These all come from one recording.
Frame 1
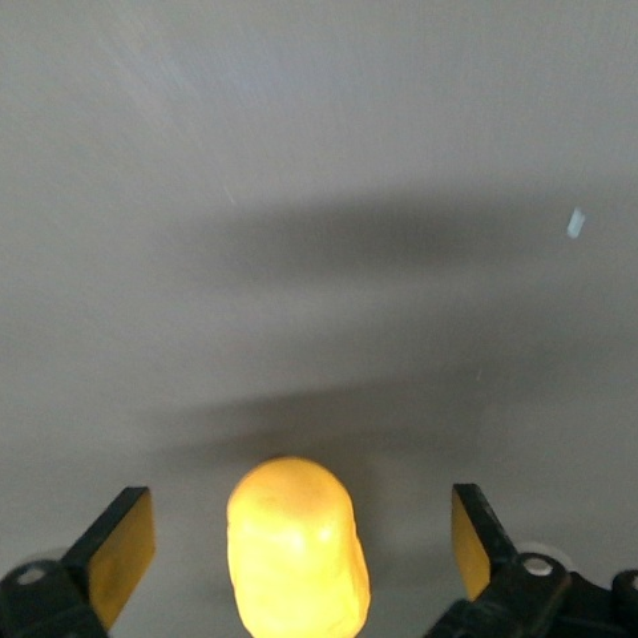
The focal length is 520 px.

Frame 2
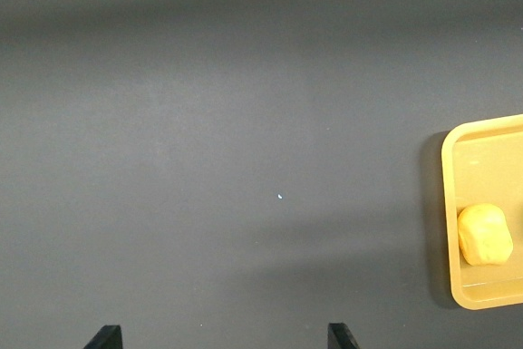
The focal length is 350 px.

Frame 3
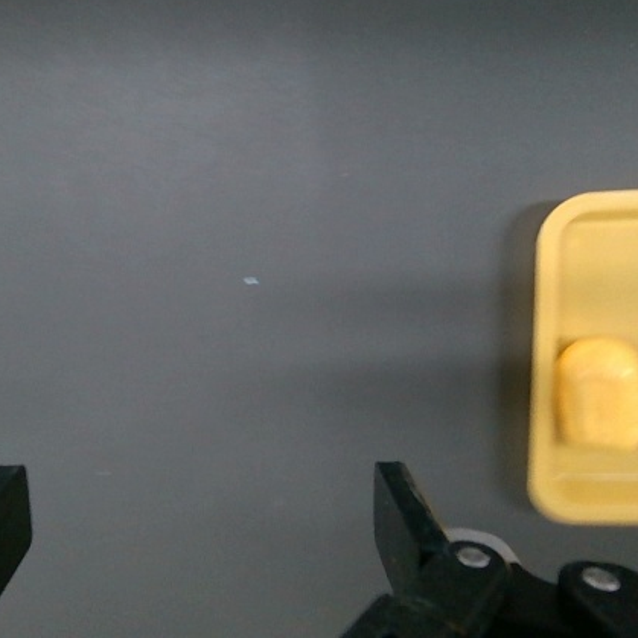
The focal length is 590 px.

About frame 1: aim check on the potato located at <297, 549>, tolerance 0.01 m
no
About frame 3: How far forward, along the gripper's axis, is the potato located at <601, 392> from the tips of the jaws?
0.266 m
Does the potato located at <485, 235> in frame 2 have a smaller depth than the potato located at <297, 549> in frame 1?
no
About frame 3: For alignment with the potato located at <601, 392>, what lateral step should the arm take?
right: 0.277 m
